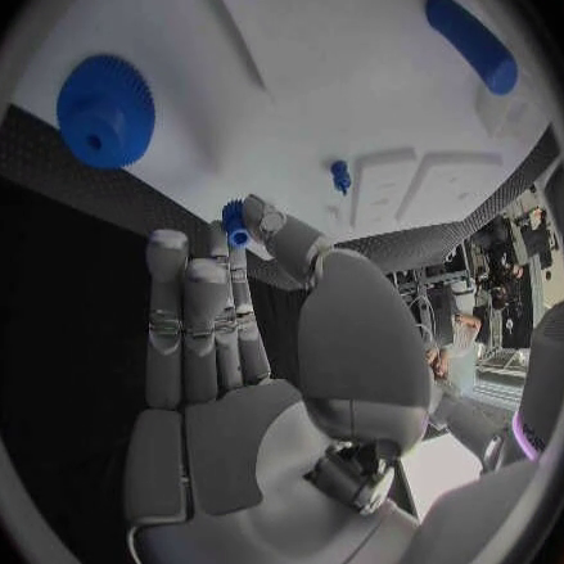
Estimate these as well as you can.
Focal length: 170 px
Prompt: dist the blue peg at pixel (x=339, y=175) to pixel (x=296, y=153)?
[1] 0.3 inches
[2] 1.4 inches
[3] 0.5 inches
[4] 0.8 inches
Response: [2]

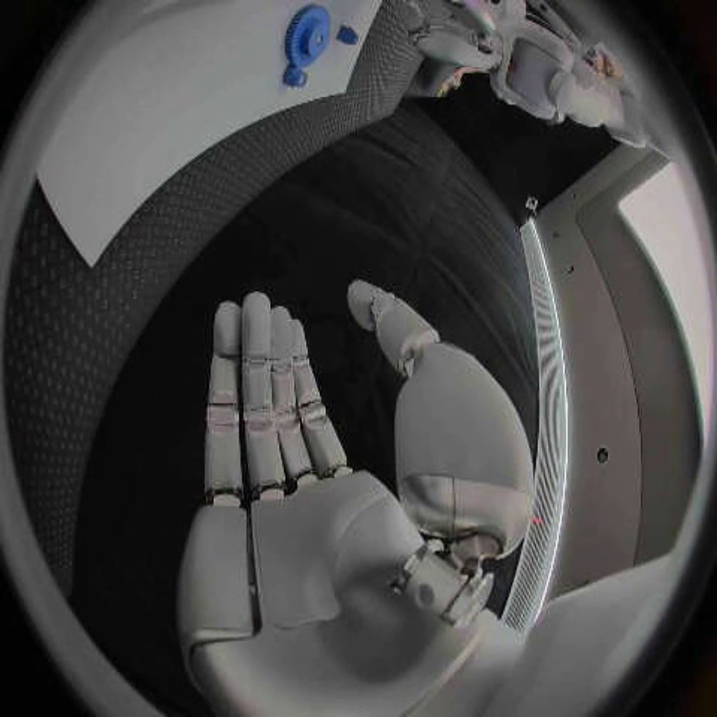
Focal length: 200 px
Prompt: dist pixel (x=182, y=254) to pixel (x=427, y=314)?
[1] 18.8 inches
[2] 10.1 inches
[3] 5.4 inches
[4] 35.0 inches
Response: [4]

